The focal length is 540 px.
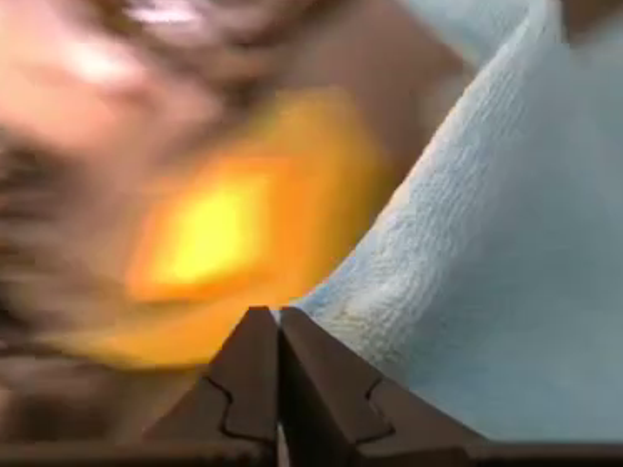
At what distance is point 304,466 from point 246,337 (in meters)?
0.022

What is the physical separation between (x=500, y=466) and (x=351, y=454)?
2.7 centimetres

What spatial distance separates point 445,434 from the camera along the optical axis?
0.062m

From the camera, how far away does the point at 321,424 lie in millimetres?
72

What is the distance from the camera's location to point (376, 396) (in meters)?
0.071

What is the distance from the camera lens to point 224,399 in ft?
0.220

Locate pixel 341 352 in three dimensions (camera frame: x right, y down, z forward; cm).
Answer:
(0.4, 1.9, 8.5)

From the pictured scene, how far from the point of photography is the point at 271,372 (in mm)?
76

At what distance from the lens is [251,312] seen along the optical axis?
0.103 metres

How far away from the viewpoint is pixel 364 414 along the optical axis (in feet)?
0.217

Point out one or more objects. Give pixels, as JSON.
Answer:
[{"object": "light blue microfiber towel", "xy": [557, 237]}]

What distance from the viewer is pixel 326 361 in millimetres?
81

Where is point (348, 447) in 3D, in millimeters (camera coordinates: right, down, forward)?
(4, 24, 62)
